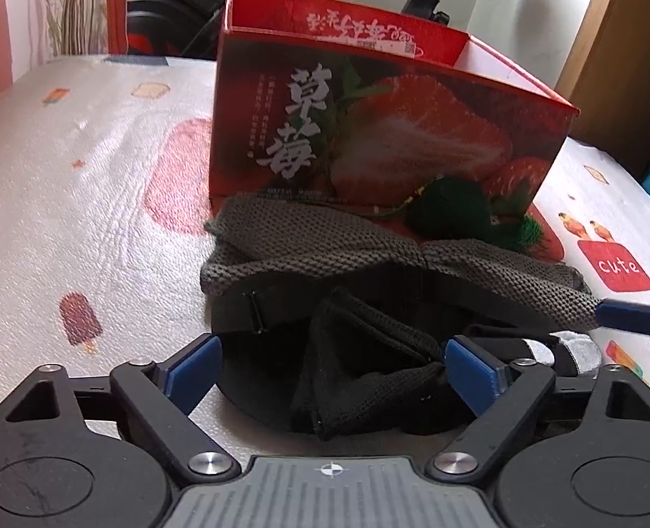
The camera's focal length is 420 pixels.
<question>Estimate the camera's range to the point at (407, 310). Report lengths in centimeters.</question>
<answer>Approx. 24.8 centimeters.</answer>
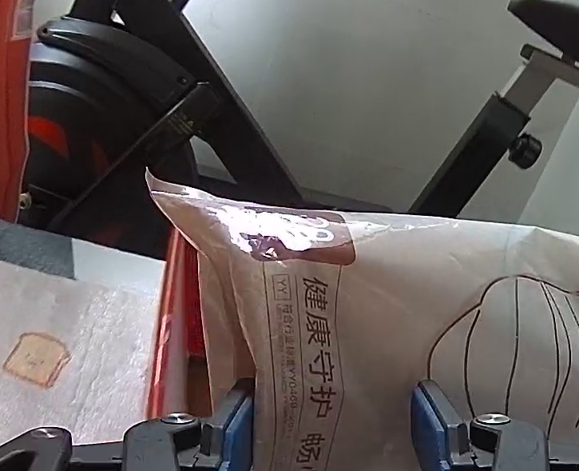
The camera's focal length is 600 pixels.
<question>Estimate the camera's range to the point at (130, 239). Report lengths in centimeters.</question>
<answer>Approx. 90.2 centimeters.</answer>
